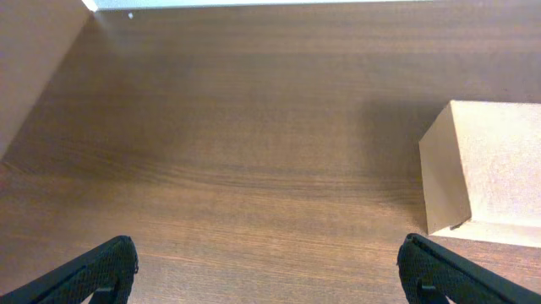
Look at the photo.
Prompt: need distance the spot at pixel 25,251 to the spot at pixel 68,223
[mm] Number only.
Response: 63

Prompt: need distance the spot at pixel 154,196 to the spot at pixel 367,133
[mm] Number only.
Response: 330

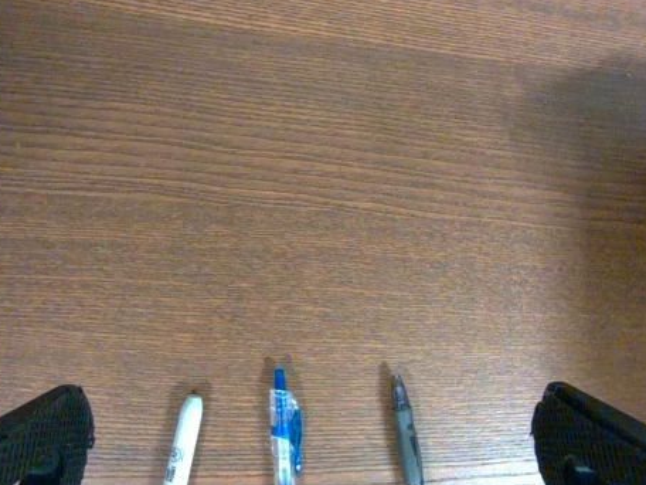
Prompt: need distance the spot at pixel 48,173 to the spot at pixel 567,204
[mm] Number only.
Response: 300

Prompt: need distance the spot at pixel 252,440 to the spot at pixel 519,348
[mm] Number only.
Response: 159

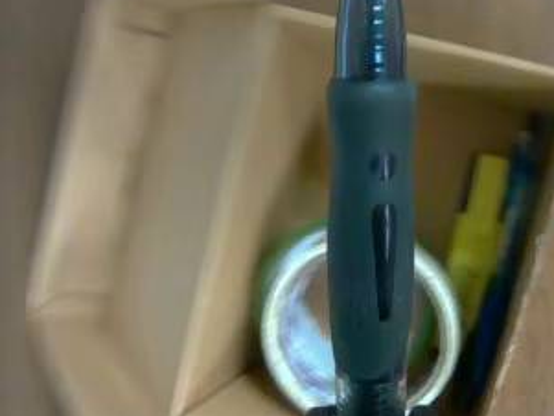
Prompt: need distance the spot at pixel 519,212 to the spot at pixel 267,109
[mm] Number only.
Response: 155

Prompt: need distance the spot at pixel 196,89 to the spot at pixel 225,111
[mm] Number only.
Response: 24

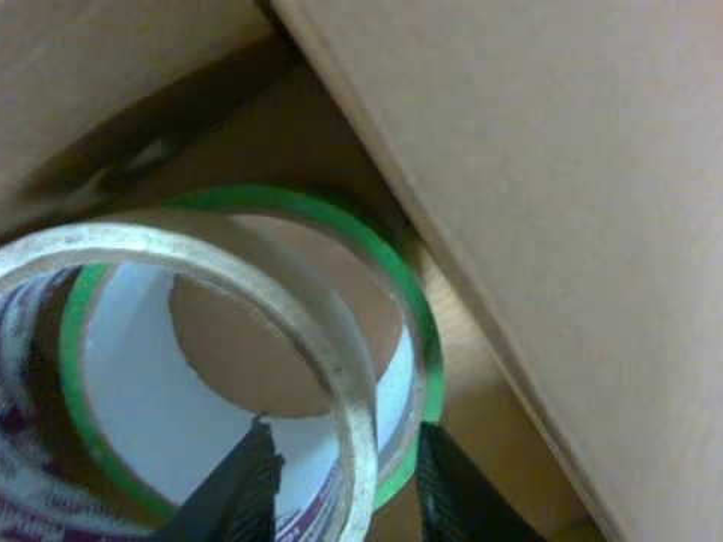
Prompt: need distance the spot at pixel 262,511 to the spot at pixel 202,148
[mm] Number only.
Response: 111

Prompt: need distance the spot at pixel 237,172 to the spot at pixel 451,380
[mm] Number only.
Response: 100

